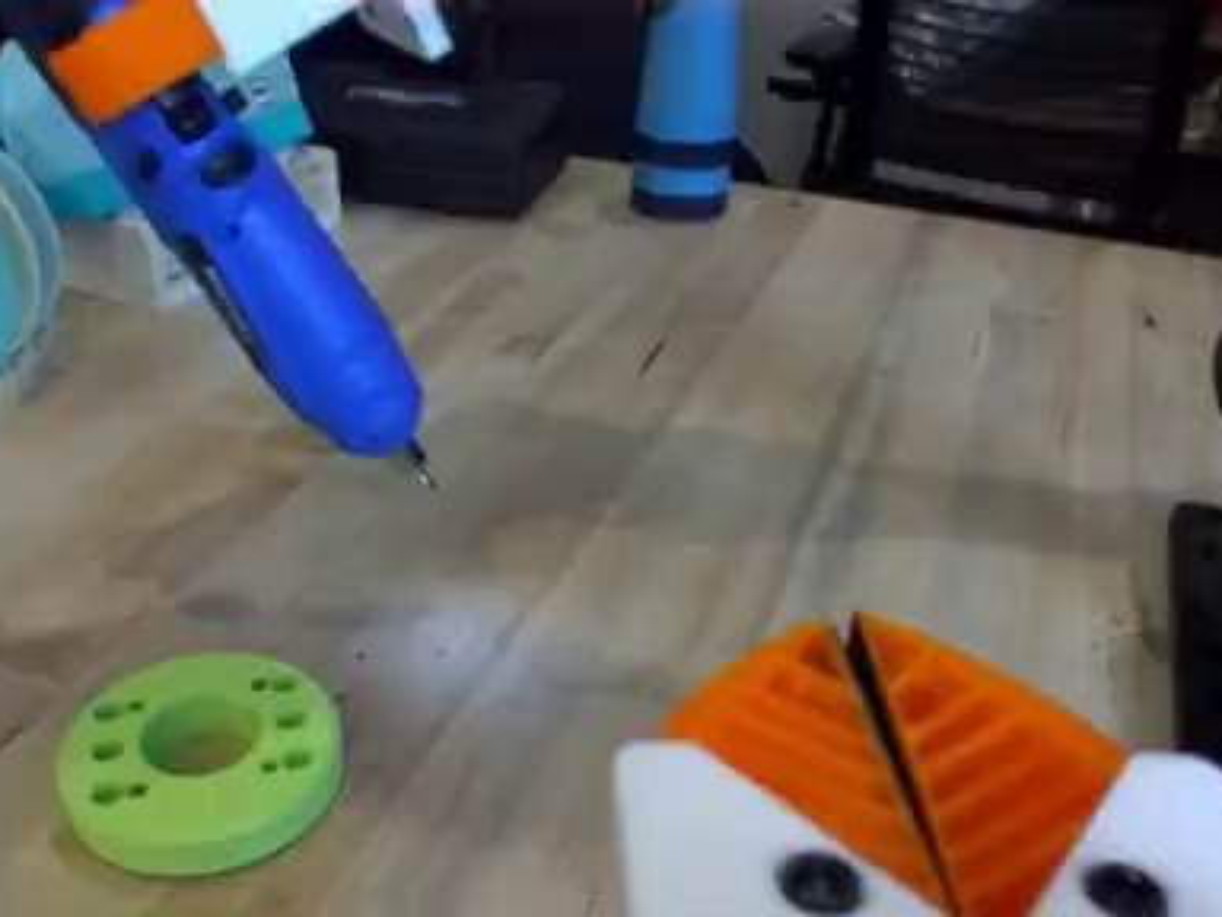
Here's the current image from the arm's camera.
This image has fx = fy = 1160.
(1) Can I get the width of the lime-green disc? Say it as you would aloud.
Solution: Eighty-nine millimetres
(2) If you measured straight from the lime-green disc at x=205, y=743 to the small dark screw at x=819, y=877 with a ruler, what would you get? Say it as you would aloud.
Solution: Three hundred twenty-two millimetres
(3) hey which is further back, the lime-green disc or the small dark screw at x=819, y=877
Solution: The lime-green disc
